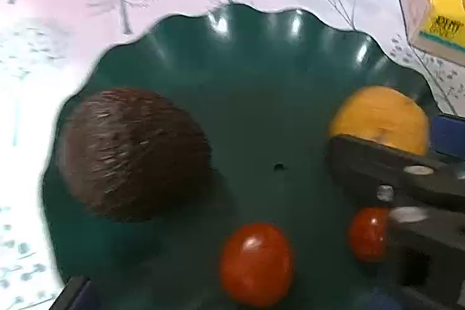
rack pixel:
rack not found
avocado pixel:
132,153
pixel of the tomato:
256,265
